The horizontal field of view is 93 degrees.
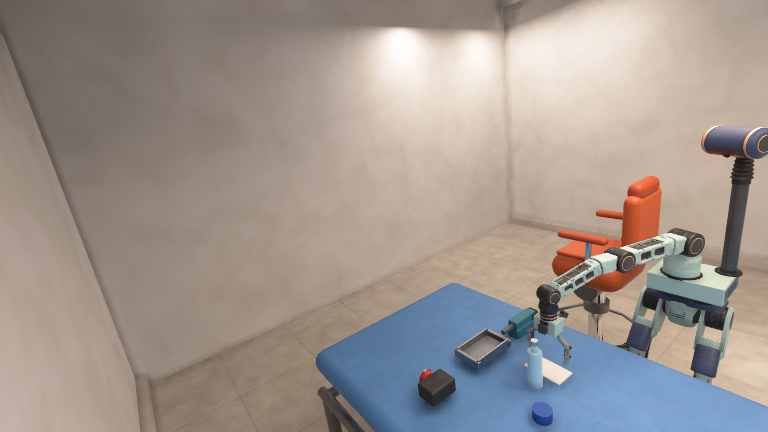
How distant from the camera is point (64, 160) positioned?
243.8 cm

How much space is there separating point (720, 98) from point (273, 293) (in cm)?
442.0

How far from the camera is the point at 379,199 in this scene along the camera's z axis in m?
4.005

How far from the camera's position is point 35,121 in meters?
2.310

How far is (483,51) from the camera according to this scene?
15.101 feet

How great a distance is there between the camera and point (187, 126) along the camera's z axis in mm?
2827

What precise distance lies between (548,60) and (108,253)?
4835mm

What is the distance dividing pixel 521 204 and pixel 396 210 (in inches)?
84.03

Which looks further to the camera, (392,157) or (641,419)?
(392,157)

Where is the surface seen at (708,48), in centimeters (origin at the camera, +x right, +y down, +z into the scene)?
(288.0, -148.6, 326.5)

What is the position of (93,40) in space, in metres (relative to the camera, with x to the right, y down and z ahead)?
(-1.921, -1.160, 2.432)

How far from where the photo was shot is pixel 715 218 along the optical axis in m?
3.546

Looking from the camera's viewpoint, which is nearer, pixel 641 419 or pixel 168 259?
pixel 641 419

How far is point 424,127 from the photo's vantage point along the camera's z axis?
4225 mm

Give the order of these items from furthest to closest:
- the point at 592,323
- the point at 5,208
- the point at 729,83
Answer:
the point at 729,83 → the point at 592,323 → the point at 5,208

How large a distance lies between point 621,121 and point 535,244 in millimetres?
1649

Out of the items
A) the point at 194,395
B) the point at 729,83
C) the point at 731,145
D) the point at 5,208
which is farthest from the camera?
the point at 729,83

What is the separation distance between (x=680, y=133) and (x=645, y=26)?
3.596ft

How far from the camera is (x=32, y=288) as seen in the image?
124.0cm

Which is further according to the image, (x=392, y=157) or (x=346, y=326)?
(x=392, y=157)

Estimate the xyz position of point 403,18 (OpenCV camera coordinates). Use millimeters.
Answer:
(203, -2057, 3832)

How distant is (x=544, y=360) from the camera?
1591mm

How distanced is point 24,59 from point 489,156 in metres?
4.541
